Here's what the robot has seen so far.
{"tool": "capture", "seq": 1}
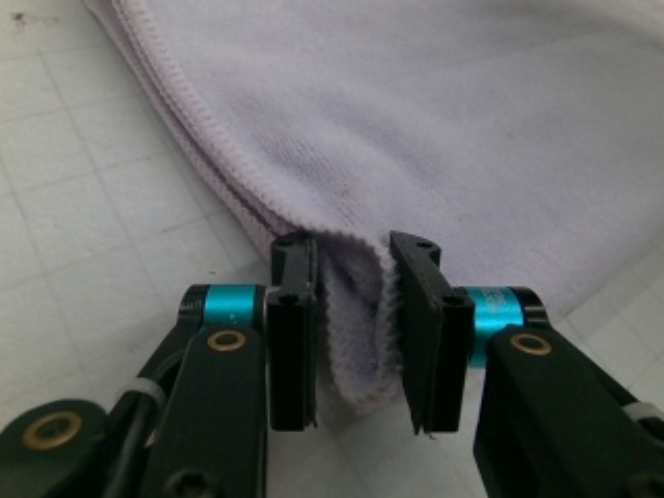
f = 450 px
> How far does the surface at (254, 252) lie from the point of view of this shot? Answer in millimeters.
108 millimeters
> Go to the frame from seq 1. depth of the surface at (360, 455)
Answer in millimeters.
97 millimeters
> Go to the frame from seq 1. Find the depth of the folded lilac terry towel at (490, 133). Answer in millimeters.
151 millimeters
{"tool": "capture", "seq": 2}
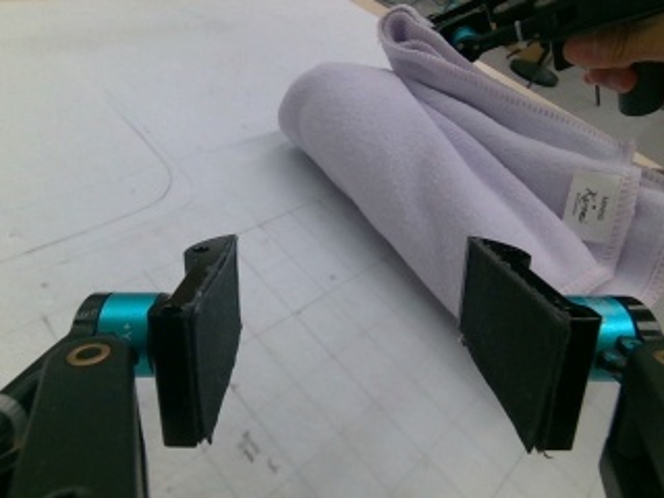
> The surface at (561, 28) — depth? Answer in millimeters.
230 millimeters
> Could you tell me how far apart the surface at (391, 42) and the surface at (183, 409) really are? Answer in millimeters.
217 millimeters
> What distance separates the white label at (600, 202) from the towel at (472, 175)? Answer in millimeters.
58 millimeters
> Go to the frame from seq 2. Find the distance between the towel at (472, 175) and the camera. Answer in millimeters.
211 millimeters
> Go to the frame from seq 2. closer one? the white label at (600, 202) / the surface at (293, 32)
The white label at (600, 202)
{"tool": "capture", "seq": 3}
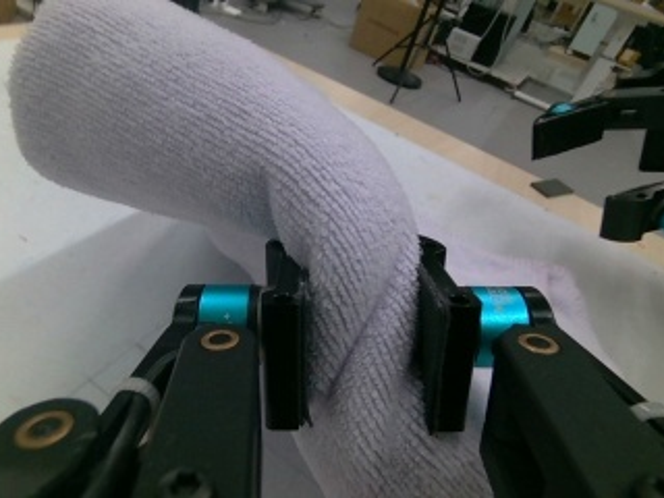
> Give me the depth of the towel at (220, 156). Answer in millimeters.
87 millimeters
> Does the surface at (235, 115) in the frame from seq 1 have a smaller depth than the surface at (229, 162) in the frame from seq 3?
No
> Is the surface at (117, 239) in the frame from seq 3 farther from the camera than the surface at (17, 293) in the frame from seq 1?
Yes
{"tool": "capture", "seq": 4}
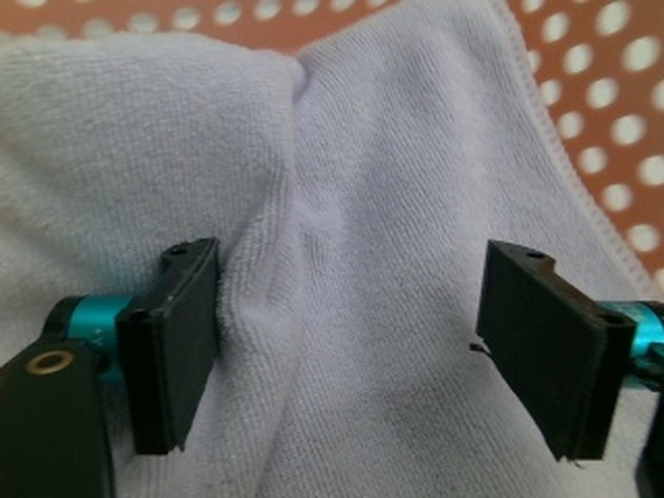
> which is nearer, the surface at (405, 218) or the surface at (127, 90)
The surface at (127, 90)
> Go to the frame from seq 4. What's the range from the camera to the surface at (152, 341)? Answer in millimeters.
66 millimeters
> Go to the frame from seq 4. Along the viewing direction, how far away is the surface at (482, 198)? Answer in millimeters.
165 millimeters
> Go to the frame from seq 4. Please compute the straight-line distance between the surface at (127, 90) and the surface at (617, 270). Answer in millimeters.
162 millimeters
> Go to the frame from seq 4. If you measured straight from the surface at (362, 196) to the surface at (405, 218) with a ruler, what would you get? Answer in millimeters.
18 millimeters
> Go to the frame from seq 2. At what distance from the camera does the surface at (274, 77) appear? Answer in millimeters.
327 millimeters
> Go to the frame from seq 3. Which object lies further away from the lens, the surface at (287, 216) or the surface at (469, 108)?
The surface at (469, 108)
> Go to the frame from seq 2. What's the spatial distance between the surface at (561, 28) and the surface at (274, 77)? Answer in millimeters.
185 millimeters
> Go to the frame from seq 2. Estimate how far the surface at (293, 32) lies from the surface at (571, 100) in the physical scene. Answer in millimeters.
2403 millimeters
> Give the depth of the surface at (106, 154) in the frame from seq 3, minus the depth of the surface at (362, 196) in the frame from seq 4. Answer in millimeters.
-66 millimeters
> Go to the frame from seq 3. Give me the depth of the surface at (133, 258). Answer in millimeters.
188 millimeters
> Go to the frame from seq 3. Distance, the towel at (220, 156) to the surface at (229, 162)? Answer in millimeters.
2 millimeters
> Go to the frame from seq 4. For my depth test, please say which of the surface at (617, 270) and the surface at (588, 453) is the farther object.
The surface at (617, 270)
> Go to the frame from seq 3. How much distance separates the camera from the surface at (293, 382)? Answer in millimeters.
77 millimeters
